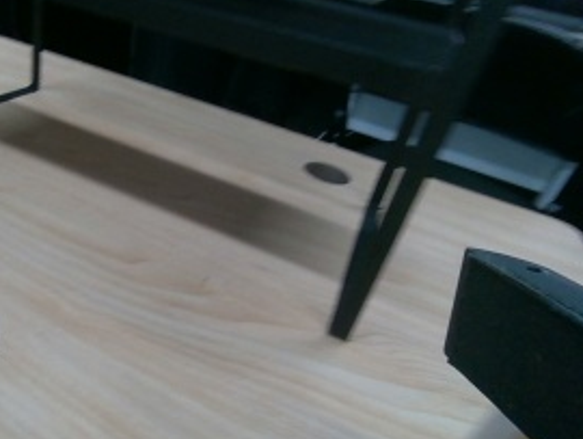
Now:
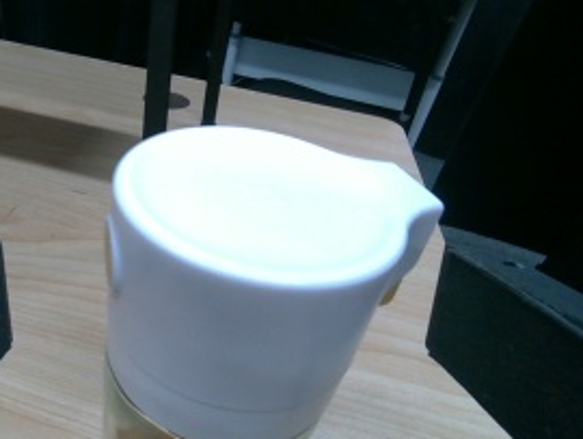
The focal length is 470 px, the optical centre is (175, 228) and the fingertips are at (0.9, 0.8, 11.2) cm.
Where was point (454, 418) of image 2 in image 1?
out of view
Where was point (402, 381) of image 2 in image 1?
out of view
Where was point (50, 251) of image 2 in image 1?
[248, 334]
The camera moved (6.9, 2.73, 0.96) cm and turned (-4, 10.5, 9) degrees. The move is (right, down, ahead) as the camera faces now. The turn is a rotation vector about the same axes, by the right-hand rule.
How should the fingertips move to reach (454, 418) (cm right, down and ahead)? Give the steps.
In image 1: out of view, so can't triangulate
Depth by eye ≈ 25.5 cm
Right of the camera ≈ 15.3 cm
Down from the camera ≈ 10.4 cm
Offset = (right, down, depth) − fingertips = (15.3, 10.4, 25.5) − (0.9, 0.8, 11.2) = (14.4, 9.6, 14.3) cm
Between the fingers? no
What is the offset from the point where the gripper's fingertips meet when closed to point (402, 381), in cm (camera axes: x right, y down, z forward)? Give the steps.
In image 1: out of view, so can't triangulate
Depth by eye ≈ 27.2 cm
Right of the camera ≈ 13.3 cm
Down from the camera ≈ 8.9 cm
Offset = (right, down, depth) − fingertips = (13.3, 8.9, 27.2) − (0.9, 0.8, 11.2) = (12.4, 8.1, 16.0) cm
Between the fingers? no
